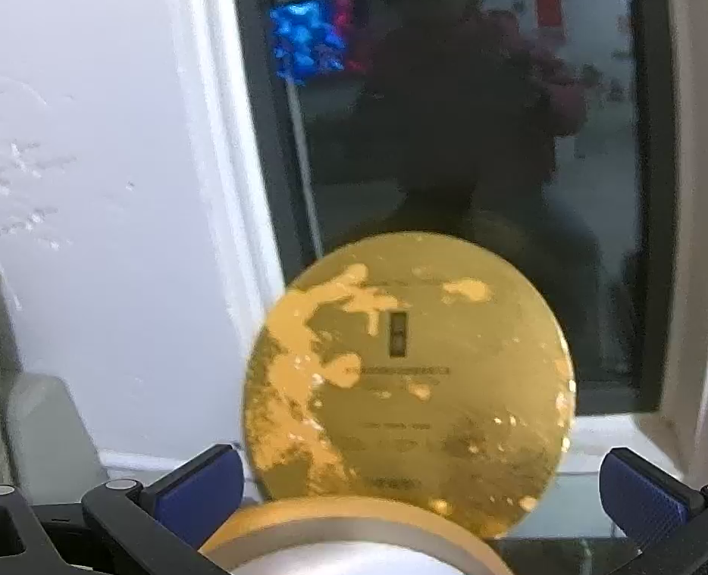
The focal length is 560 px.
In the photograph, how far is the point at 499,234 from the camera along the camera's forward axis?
0.644 m

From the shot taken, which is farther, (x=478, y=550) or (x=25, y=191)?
(x=25, y=191)

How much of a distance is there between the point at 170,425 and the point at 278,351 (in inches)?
9.16

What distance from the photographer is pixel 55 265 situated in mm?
690

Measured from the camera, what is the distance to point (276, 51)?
2.024ft

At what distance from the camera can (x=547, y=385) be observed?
52.9 cm

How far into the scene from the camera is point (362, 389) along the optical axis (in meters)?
0.590

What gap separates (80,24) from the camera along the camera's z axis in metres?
0.542

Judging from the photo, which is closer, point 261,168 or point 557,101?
point 557,101

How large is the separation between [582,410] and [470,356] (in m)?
0.239

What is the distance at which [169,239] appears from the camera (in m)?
0.620

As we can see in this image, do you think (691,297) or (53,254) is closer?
(691,297)

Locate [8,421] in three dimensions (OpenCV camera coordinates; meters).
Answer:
(-0.498, 0.177, 0.681)

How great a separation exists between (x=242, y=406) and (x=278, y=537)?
15.9 centimetres

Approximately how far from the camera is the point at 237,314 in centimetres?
64.0

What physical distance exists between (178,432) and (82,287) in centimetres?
23.8

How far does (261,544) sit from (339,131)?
1.517 ft

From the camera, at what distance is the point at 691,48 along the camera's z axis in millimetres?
457

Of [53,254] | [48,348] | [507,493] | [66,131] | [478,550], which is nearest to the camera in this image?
[478,550]

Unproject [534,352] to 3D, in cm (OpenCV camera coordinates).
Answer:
(17.9, 6.4, 54.3)

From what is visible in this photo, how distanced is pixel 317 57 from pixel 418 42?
116 millimetres

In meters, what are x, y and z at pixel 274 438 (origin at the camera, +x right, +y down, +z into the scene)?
(-0.091, 0.165, 0.607)

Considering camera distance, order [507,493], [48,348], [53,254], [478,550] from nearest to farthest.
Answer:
[478,550] < [507,493] < [53,254] < [48,348]
